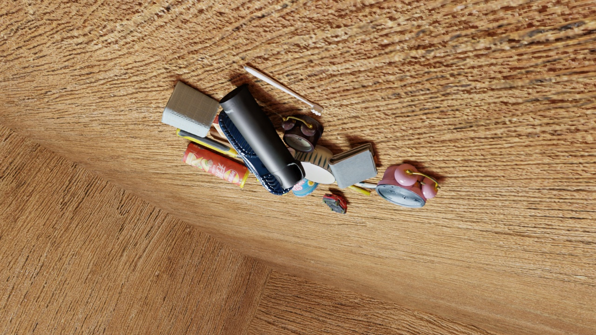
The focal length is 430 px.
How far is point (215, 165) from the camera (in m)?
1.349
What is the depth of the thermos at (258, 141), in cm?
92.8
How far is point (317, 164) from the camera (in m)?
1.016
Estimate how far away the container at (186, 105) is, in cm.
103.1
